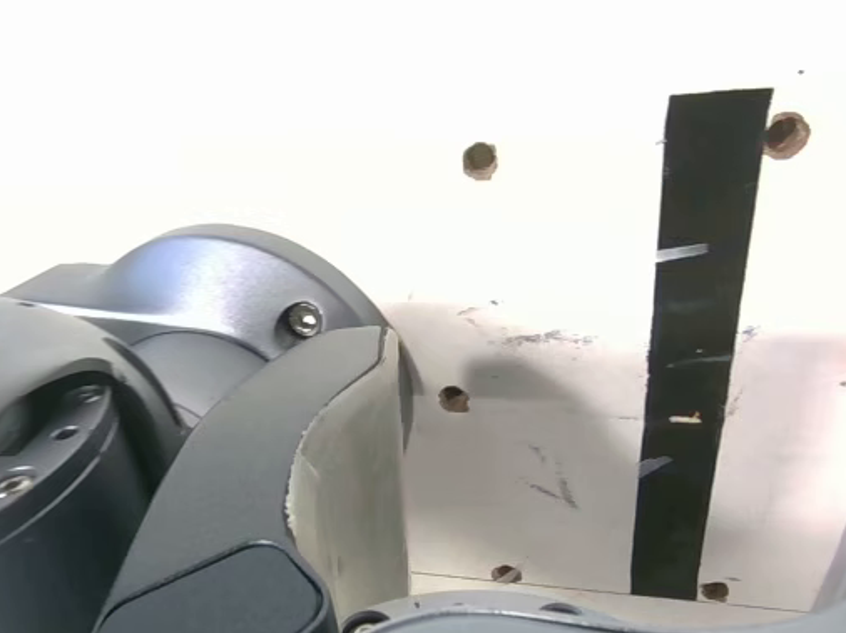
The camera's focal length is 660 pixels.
| the black strip at <701, 336> width estimate | 0.020 m |
